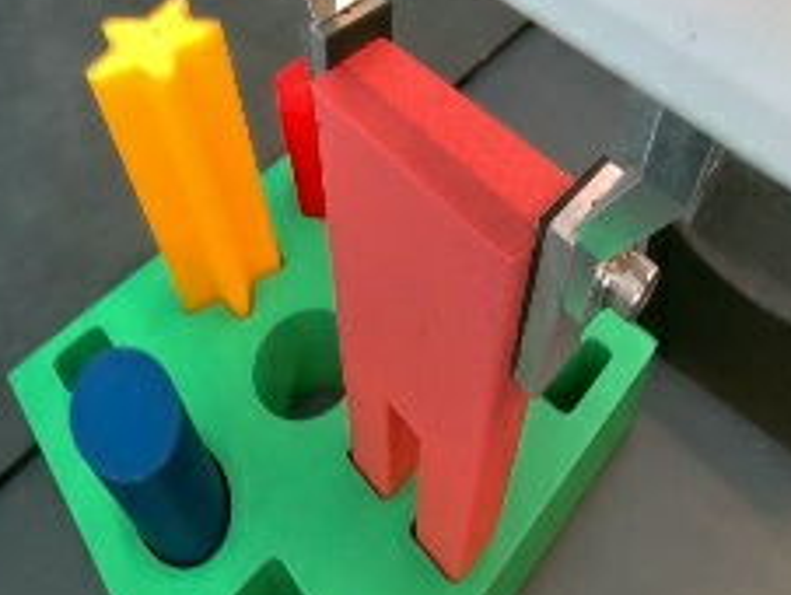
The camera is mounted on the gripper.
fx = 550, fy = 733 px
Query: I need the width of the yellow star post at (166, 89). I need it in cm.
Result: 5.2 cm
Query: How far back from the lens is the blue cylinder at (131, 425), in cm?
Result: 19.3 cm
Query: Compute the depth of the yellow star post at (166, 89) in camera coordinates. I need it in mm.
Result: 209 mm
